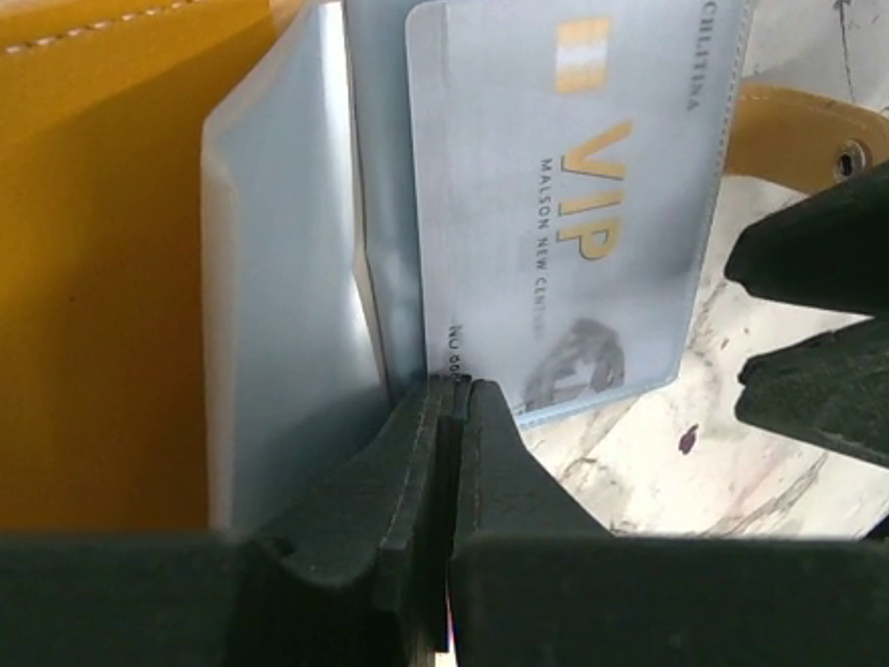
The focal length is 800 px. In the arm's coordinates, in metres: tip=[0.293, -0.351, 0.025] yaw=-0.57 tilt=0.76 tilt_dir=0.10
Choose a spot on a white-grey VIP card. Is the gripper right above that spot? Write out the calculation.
White-grey VIP card: at (574, 100)
Where the gripper would land: (446, 390)
Gap right in the image: about 0.014 m
Gap up in the image: about 0.056 m
Image right, in the arm's axes = (cos(yaw), sin(yaw)) = (cos(-0.57), sin(-0.57)) = (0.842, -0.540)
Image up, in the arm's axes = (-sin(yaw), cos(yaw)) = (0.540, 0.842)
Move = gap right * image right + gap up * image up = 0.014 * (0.842, -0.540) + 0.056 * (0.540, 0.842) = (0.042, 0.040) m
Target = tip + move = (0.293, -0.351) + (0.042, 0.040) = (0.335, -0.311) m
Length of the move = sqrt(0.042^2 + 0.040^2) = 0.058 m
Lined up (within 0.02 m)? 0.058 >= 0.02, so no
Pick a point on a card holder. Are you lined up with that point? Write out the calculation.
Card holder: at (21, 278)
Where the gripper would land: (446, 390)
Gap right in the image: about -0.064 m
Gap up in the image: about 0.042 m
Image right, in the arm's axes = (cos(yaw), sin(yaw)) = (cos(-0.57), sin(-0.57)) = (0.842, -0.540)
Image up, in the arm's axes = (-sin(yaw), cos(yaw)) = (0.540, 0.842)
Move = gap right * image right + gap up * image up = -0.064 * (0.842, -0.540) + 0.042 * (0.540, 0.842) = (-0.031, 0.070) m
Target = tip + move = (0.293, -0.351) + (-0.031, 0.070) = (0.262, -0.281) m
Length of the move = sqrt((-0.031)^2 + 0.070^2) = 0.077 m
Lined up (within 0.02 m)? 0.077 >= 0.02, so no
